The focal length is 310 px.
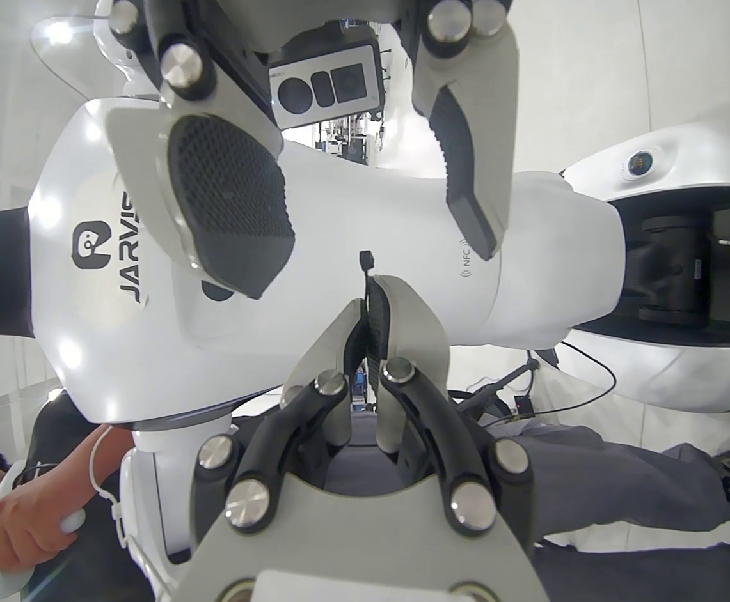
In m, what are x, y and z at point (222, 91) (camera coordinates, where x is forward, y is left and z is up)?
(0.065, 0.032, 0.048)

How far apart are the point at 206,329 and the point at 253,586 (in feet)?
0.630

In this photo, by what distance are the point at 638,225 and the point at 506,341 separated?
0.587 metres

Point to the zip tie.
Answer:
[366, 260]

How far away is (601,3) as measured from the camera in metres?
1.011

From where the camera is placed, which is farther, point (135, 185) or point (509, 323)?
point (509, 323)

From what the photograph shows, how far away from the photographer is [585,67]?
3.649 ft

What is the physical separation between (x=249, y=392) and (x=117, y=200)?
6.83 inches

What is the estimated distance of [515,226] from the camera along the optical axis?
0.320 meters

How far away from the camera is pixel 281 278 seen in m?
0.243

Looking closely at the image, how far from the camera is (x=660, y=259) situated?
0.646 metres

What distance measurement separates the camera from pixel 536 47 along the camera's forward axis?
137.2cm

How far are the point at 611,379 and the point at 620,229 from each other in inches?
20.20

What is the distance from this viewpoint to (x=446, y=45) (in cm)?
6.2

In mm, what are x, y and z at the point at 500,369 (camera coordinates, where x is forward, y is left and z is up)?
(1696, -760, -368)

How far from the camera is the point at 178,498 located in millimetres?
275

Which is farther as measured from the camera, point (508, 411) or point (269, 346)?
point (508, 411)

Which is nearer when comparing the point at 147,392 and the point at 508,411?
the point at 147,392
